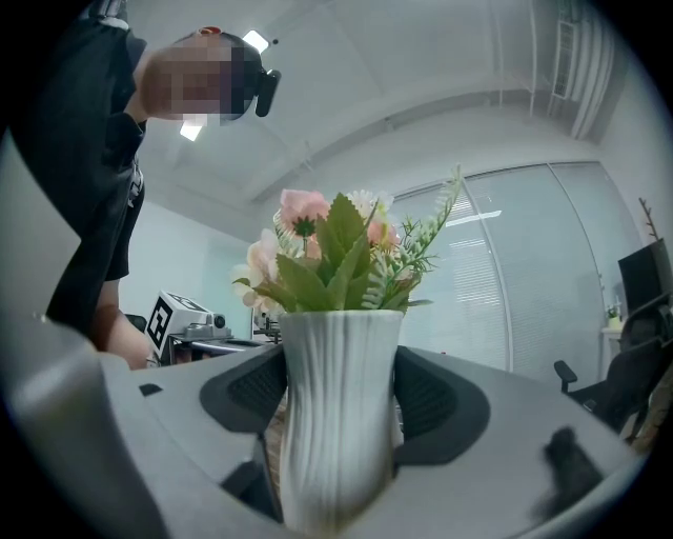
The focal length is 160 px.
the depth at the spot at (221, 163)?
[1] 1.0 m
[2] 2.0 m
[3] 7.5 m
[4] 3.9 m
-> 2
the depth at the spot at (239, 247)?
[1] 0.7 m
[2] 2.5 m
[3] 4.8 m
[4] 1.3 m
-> 2
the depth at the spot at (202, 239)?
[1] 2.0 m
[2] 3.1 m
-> 1
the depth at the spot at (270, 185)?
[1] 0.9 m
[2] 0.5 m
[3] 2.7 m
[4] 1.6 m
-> 3
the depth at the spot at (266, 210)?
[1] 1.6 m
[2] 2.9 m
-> 2
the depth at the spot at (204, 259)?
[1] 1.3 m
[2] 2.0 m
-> 2
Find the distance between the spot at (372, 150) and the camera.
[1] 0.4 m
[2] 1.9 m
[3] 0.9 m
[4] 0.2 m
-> 2
